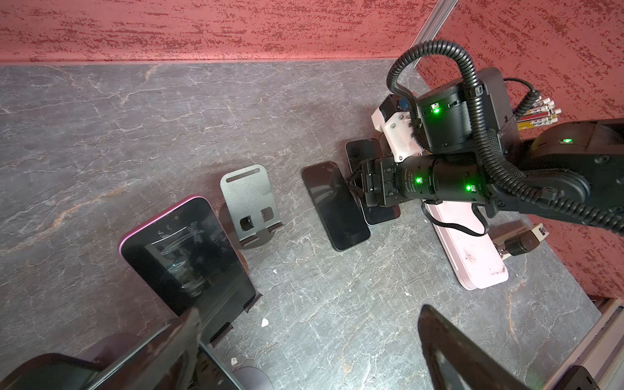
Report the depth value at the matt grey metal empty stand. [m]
0.265
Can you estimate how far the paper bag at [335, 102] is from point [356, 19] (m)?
Not in frame.
